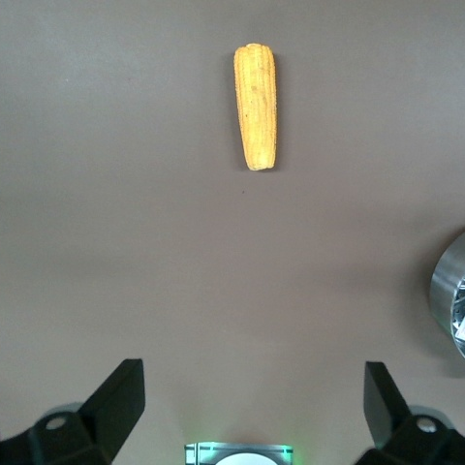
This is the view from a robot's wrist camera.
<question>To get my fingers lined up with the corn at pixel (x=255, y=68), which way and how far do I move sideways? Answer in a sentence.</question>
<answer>Laterally, the corn at pixel (x=255, y=68) lies away from the gripper tips by 1.9 centimetres to the left.</answer>
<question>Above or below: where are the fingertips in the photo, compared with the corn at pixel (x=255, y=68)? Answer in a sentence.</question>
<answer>In the photo, the fingertips are below the corn at pixel (x=255, y=68).</answer>
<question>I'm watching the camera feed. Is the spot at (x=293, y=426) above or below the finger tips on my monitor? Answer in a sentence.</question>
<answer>In the picture, the spot at (x=293, y=426) is below the finger tips.</answer>
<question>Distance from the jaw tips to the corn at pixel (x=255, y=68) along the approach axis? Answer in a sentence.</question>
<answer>Ignoring sideways offset, the corn at pixel (x=255, y=68) is ahead of the fingertips along the gripper's pointing direction by 32.1 centimetres.</answer>
